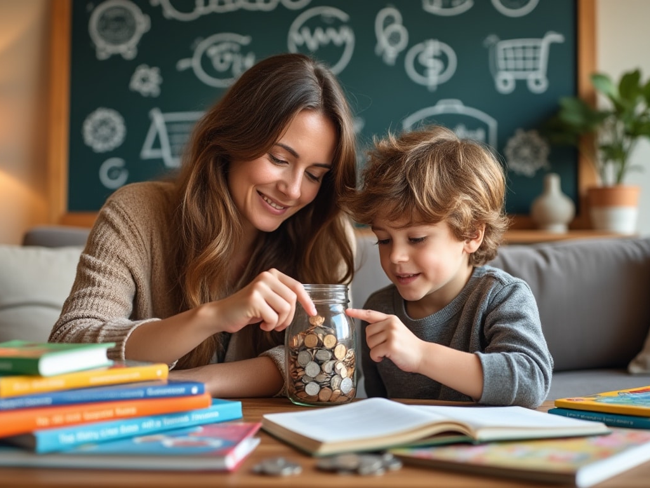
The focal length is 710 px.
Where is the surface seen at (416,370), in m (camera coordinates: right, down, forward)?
(0.14, 0.20, 1.10)

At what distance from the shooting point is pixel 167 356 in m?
1.16

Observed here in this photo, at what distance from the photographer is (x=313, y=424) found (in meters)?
0.89

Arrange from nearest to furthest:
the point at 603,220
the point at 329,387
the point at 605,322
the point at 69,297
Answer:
the point at 329,387
the point at 69,297
the point at 605,322
the point at 603,220

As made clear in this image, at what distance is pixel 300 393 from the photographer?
1.13m

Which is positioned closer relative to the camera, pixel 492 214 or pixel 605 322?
pixel 492 214

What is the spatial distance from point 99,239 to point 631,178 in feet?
9.03

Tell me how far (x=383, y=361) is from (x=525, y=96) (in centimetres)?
225

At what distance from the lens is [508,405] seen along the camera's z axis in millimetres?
1125

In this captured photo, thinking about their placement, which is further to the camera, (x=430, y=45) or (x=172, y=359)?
(x=430, y=45)

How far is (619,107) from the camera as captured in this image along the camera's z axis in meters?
3.12

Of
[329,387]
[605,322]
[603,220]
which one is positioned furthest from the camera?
[603,220]

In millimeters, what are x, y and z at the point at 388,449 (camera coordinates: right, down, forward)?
(73, 234, 815)

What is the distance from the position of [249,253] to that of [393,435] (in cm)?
90

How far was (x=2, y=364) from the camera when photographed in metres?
0.78

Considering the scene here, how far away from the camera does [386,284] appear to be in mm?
2181

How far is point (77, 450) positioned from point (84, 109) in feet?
9.25

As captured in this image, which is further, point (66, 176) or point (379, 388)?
point (66, 176)

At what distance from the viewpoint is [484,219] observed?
4.62ft

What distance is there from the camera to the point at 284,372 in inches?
50.2

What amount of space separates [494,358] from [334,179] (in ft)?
1.93

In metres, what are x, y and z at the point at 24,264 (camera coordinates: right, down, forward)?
(-0.94, 0.06, 2.21)

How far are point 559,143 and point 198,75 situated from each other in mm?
1720
